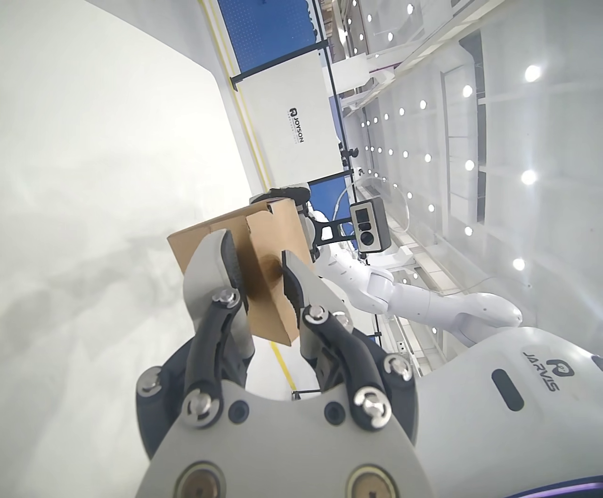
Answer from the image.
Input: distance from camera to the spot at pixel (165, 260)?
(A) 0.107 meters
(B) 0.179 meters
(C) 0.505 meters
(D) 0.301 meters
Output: (D)
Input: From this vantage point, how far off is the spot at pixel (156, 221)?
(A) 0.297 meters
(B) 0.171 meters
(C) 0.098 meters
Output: (A)
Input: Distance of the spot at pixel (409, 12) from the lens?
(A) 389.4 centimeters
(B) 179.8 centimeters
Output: (A)
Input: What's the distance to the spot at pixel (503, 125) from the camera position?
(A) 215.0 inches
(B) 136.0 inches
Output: (B)
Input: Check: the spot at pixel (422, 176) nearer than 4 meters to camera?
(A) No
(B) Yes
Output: (A)
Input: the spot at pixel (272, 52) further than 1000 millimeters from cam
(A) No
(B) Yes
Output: (B)
